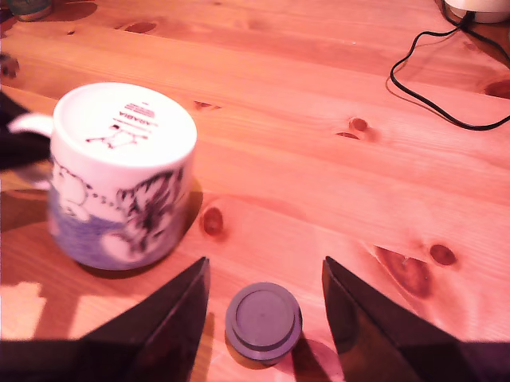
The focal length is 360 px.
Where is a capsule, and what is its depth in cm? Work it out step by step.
Pixel: (263, 321)
Endpoints: (241, 355), (286, 289)
Apparent size = sqrt((286 - 241)^2 + (355 - 289)^2) = 80 px
Physical size ≈ 3.7 cm
Distance from the camera = focal length * physical size / apparent size = 360 * 3.7 / 80 = 16.6 cm
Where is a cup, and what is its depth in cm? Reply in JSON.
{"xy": [120, 170], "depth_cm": 17.9}
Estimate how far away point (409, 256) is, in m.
0.233
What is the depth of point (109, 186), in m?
0.184
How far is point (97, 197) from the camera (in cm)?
18.8
